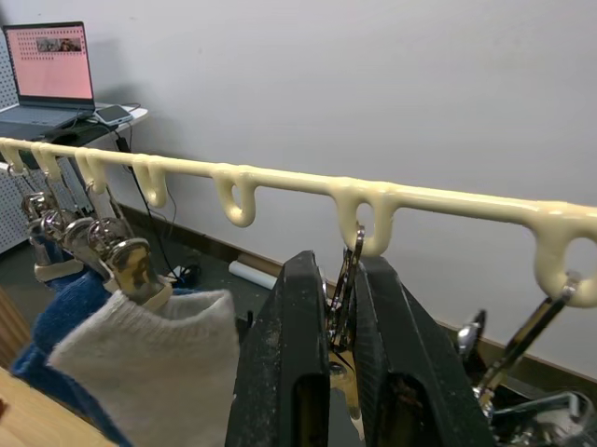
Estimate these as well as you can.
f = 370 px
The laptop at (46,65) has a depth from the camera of 106.1 cm.
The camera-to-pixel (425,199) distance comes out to 8.0 cm.
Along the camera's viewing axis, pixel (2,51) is 122.6 cm out.
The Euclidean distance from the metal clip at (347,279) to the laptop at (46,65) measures 132.1 cm.
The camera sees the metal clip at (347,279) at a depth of 8.4 cm.
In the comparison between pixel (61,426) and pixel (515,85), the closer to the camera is pixel (61,426).
